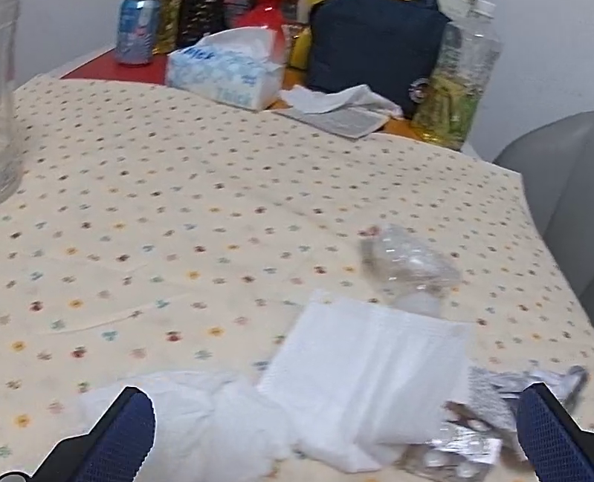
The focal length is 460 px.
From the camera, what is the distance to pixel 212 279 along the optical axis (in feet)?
0.990

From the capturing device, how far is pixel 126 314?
0.260 metres

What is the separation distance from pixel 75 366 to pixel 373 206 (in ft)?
1.003

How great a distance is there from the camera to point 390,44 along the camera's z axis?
0.647m

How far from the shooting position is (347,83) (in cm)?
67.9

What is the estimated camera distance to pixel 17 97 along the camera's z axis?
48.1cm

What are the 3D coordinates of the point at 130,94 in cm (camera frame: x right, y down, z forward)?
(-21.6, -18.9, 54.2)

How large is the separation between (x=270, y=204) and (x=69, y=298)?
191 mm

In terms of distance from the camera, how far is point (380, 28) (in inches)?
25.12

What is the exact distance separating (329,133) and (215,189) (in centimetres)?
22.5

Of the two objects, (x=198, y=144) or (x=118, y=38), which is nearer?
(x=198, y=144)

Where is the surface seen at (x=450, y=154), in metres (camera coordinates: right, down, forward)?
(0.208, -0.120, 0.595)

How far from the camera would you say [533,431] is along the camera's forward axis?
0.302ft

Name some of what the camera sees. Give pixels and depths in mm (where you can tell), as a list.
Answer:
- flat white napkin [371,374]: 216 mm
- dotted tablecloth [185,233]: 337 mm
- navy bag [378,33]: 641 mm
- crushed clear plastic wrapper [408,263]
- crumpled white tissue [215,448]: 185 mm
- tissue box [226,66]: 546 mm

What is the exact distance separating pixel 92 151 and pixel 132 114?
0.109 m

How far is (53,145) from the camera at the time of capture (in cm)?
40.6

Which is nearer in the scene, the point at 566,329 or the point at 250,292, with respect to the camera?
the point at 250,292

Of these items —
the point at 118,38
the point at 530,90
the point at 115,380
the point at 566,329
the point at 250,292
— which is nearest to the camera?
the point at 115,380
